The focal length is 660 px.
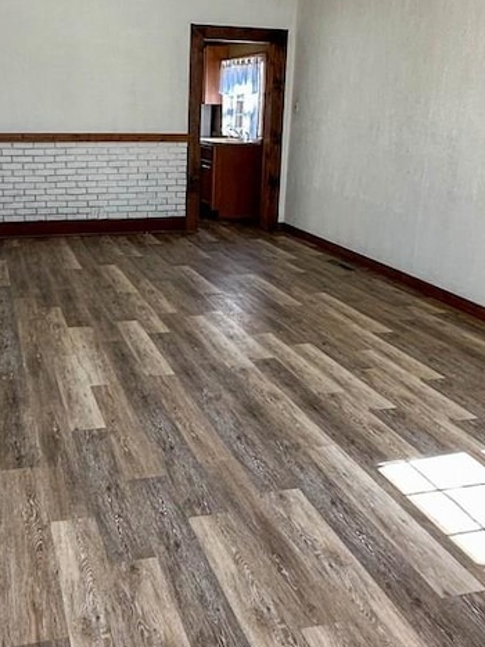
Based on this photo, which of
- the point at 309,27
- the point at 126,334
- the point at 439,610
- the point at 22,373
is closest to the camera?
the point at 439,610

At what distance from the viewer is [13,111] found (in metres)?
6.11

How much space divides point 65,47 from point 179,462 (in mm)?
4880

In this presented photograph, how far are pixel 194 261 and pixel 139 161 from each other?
1.51 metres

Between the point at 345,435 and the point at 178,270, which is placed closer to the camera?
the point at 345,435

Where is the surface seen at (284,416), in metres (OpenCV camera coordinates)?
(0.18, 0.42, 3.20)

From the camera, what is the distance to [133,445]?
2.85 m

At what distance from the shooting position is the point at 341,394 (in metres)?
3.47

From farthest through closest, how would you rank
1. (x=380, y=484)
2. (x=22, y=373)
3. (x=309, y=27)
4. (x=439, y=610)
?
(x=309, y=27) → (x=22, y=373) → (x=380, y=484) → (x=439, y=610)

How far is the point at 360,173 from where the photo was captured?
5931 mm

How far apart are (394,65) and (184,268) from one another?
2378mm

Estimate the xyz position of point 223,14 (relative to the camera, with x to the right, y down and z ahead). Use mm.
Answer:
(-183, -3190, 6550)

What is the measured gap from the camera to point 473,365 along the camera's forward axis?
3.94 metres

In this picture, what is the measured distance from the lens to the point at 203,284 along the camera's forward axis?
5.23 metres

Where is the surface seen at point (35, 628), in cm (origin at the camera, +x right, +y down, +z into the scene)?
(-57, 83, 189)

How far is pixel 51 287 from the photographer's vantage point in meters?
4.88

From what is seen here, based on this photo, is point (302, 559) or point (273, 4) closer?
point (302, 559)

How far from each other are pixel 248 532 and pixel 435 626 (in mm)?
622

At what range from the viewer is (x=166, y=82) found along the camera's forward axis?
6.58m

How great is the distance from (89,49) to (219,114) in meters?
3.50

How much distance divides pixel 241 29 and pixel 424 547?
5767 millimetres

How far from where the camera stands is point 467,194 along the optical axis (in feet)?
15.5

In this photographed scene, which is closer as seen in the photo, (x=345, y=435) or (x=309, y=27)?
(x=345, y=435)
